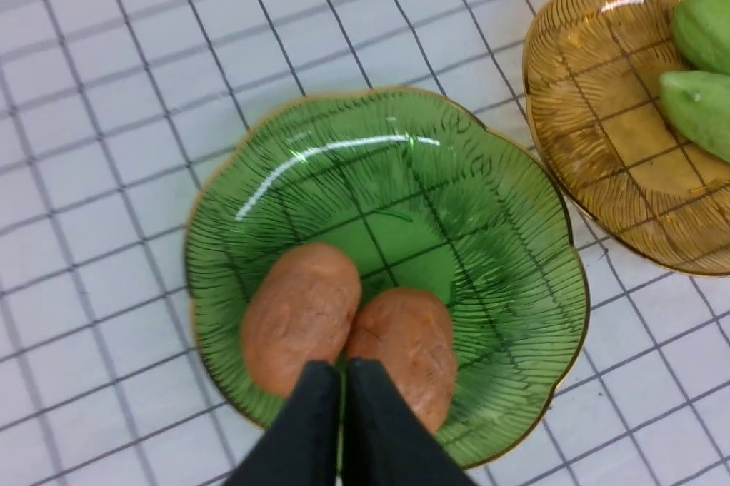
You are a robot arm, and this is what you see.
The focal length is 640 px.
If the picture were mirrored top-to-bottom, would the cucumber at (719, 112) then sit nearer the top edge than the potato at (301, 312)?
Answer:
No.
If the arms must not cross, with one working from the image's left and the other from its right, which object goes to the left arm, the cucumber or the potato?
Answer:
The potato.
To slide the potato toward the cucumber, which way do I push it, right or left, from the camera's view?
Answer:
Right.
